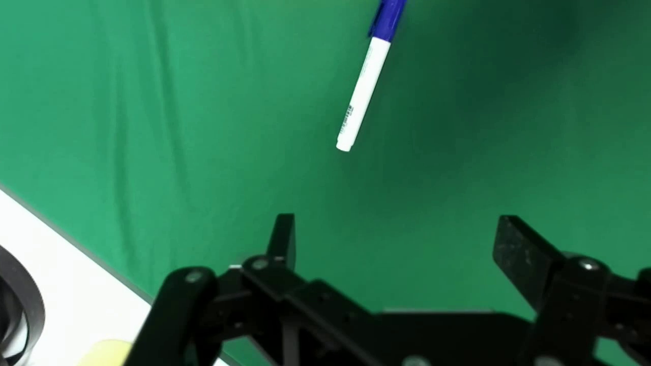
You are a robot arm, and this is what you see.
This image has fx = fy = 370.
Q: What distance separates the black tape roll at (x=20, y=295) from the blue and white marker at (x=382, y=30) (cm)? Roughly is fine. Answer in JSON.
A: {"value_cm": 44}
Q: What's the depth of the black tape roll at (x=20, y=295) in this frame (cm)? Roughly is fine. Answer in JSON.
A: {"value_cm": 39}
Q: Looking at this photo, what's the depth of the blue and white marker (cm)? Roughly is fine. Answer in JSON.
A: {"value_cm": 29}
